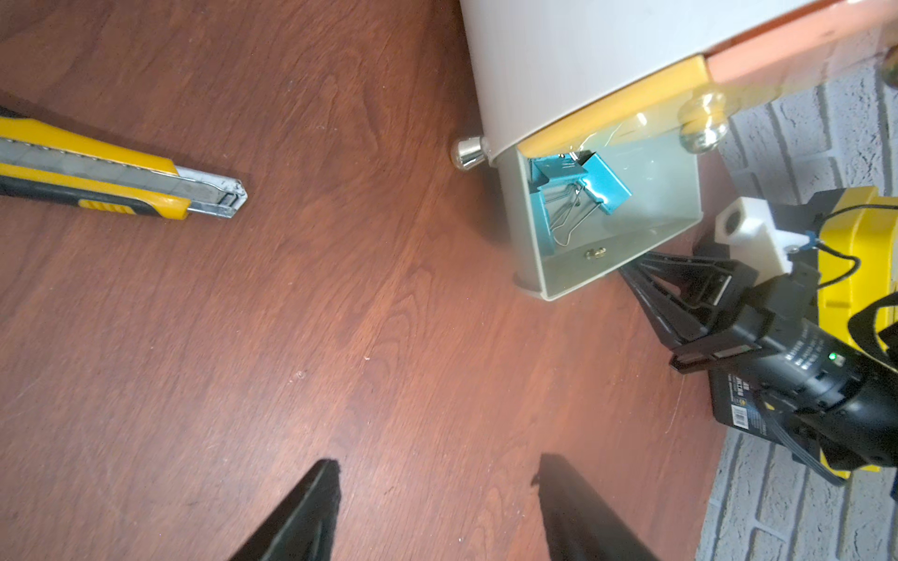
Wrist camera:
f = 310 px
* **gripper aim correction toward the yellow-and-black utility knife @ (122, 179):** left: 14.9 cm and up: 6.4 cm
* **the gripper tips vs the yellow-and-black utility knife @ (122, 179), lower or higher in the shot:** lower
